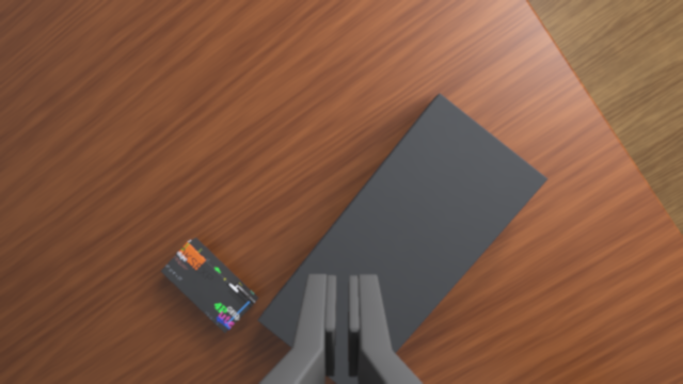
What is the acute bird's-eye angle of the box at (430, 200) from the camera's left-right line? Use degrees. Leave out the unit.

52

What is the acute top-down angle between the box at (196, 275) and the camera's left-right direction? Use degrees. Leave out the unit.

44

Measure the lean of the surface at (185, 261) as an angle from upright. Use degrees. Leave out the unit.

90

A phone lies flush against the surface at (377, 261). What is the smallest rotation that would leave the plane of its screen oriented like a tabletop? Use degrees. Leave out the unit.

0

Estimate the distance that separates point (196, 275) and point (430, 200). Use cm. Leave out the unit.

22.1

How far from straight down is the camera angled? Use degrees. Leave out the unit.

10

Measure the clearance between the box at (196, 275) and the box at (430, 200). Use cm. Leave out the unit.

1.4

